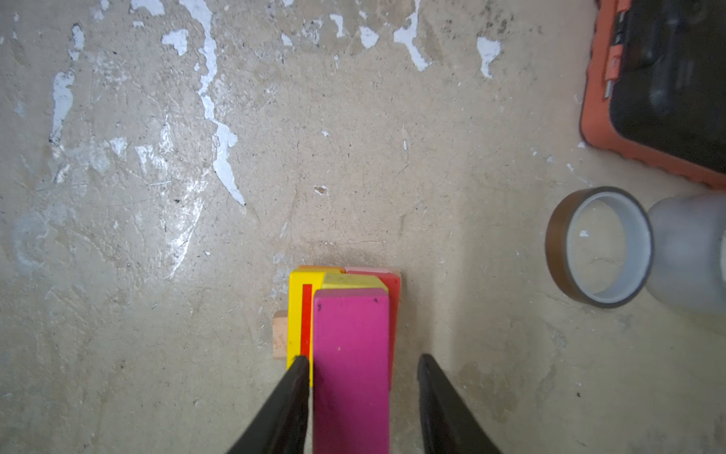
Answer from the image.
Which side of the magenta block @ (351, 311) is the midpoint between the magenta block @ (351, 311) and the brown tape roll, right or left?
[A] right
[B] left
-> [A] right
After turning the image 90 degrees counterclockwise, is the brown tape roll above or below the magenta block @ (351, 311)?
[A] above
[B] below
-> [A] above
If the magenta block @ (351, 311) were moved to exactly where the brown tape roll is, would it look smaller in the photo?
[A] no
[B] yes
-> [B] yes
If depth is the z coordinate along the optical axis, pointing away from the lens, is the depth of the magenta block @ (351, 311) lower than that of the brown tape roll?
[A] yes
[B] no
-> [A] yes
